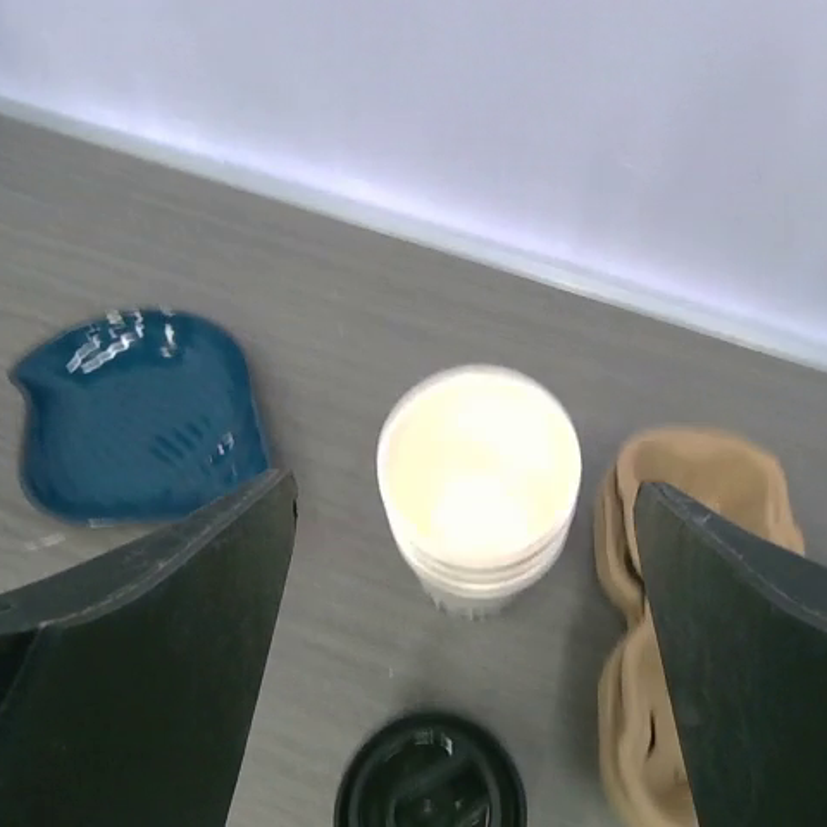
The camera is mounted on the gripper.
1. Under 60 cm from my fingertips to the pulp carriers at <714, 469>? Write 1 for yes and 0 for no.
1
